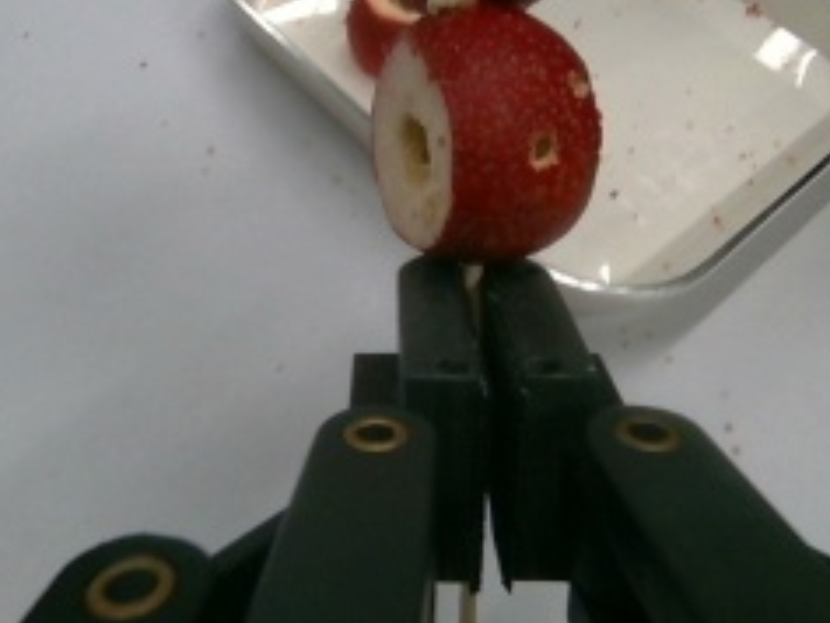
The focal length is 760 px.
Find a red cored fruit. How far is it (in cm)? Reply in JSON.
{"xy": [485, 96], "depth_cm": 7.3}
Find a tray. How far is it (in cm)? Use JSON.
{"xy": [751, 64], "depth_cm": 21.8}
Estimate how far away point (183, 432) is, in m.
0.14
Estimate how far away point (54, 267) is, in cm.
15.7
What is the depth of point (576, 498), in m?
0.07
